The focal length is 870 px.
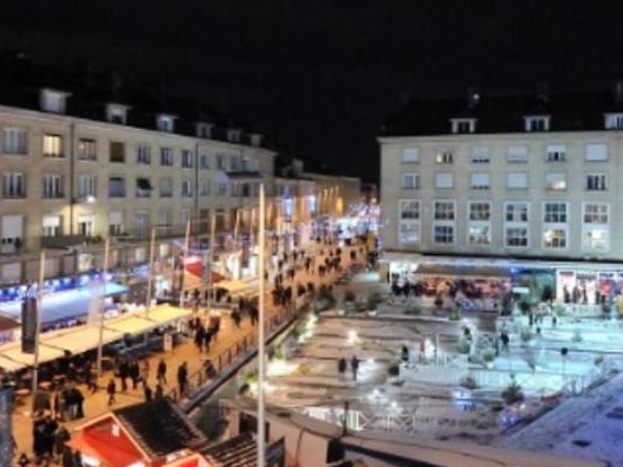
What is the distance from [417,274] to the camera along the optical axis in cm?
6245

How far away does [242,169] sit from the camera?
6705 centimetres

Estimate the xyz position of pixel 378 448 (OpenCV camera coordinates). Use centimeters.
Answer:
(148, 469, 1870)

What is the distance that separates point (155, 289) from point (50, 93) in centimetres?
1157

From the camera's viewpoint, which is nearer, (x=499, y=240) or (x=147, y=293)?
(x=147, y=293)

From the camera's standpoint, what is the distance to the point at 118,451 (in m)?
21.9

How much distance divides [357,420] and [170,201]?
29970 mm

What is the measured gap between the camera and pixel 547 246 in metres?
59.2

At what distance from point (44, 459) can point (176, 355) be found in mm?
17389

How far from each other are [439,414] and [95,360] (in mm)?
15803

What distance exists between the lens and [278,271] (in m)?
63.2

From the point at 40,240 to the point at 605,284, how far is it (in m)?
35.6

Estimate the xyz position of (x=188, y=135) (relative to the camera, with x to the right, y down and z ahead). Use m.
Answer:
(-8.17, -6.56, 59.96)

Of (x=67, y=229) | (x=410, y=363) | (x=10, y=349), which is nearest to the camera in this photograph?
(x=10, y=349)

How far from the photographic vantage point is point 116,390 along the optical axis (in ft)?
114

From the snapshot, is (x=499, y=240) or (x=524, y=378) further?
(x=499, y=240)

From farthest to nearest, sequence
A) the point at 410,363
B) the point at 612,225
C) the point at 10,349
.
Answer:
the point at 612,225 → the point at 410,363 → the point at 10,349

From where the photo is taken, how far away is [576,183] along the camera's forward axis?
58.0 metres

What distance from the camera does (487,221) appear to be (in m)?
61.4

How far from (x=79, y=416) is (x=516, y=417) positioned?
15.5m

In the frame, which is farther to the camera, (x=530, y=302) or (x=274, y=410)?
(x=530, y=302)

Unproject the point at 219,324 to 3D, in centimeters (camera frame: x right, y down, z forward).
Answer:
(-485, 491, 4692)

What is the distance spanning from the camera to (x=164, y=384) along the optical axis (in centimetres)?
3584
